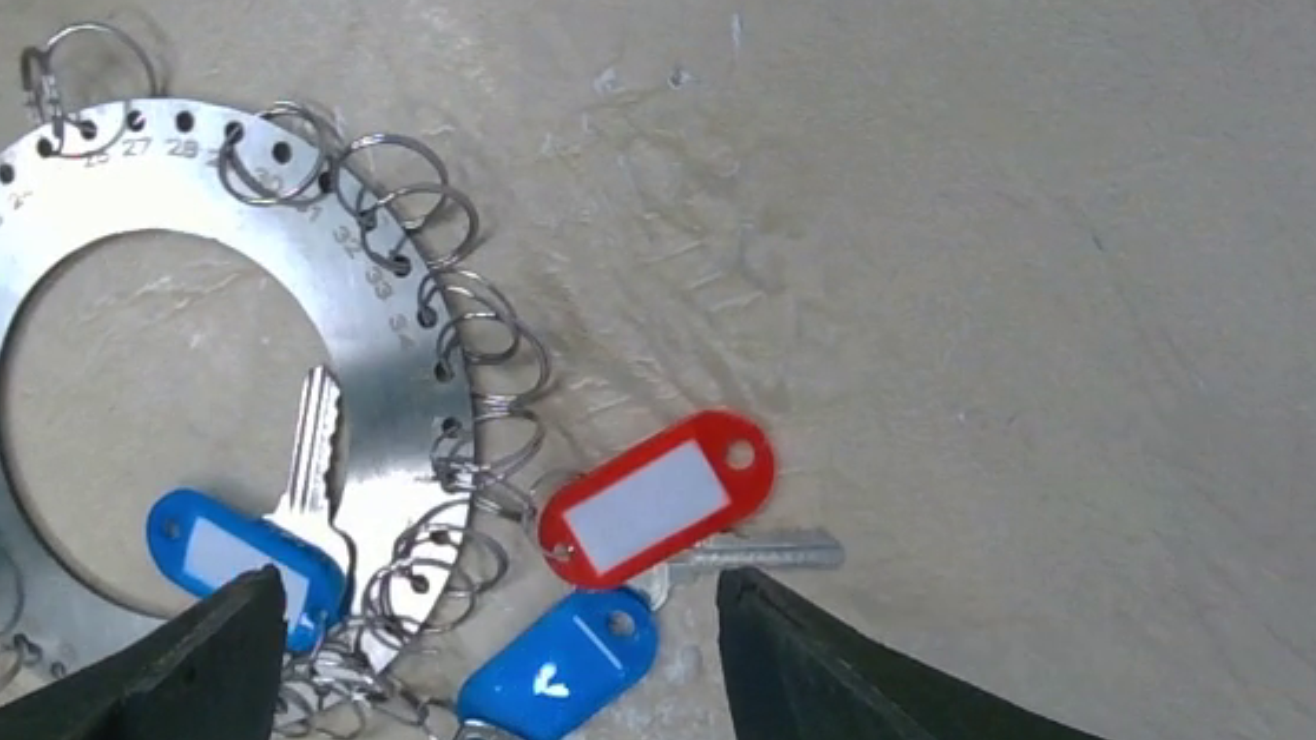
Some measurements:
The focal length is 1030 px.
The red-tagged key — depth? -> Roughly 198 mm.
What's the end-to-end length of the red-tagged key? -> That's around 49 mm.
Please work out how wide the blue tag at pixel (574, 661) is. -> 21 mm
